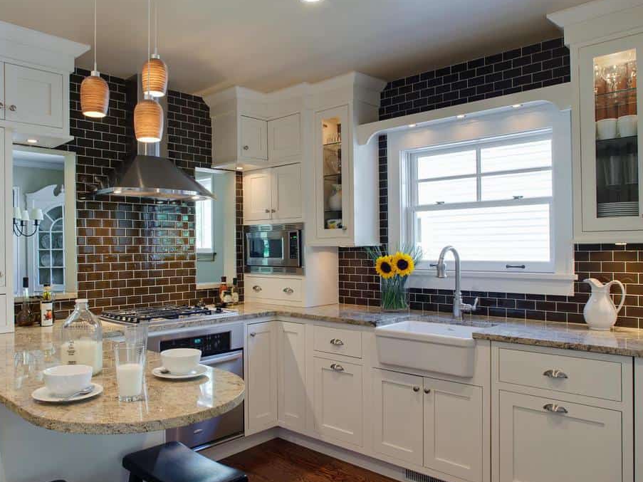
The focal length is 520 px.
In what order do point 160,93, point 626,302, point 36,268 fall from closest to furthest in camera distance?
point 160,93 → point 626,302 → point 36,268

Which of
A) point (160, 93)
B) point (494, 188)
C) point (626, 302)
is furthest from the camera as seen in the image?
point (494, 188)

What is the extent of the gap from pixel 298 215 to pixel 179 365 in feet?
7.52

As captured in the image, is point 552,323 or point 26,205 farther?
point 26,205

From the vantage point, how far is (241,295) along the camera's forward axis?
434 centimetres

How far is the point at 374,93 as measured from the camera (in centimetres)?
386

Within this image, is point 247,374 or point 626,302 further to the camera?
point 247,374

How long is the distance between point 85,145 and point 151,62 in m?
1.90

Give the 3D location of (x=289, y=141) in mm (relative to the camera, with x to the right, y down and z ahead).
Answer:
(-245, -762, 3981)

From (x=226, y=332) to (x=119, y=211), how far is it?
1189 millimetres

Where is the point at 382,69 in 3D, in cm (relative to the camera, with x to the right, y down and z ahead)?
(43, -119, 362)

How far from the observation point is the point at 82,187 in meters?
3.49

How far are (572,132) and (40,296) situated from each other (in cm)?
324

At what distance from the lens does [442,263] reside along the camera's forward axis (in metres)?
3.21

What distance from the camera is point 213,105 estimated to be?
415cm

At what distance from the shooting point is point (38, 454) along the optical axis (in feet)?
5.94

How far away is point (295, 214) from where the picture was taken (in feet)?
13.0

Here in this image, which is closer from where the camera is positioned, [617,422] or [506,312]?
[617,422]

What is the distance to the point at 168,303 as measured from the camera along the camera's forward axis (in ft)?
12.9

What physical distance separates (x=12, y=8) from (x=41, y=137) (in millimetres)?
682

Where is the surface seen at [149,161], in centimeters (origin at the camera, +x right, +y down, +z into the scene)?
(-113, -52, 343)

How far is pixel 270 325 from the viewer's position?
3665 mm

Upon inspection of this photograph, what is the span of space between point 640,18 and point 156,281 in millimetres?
3379
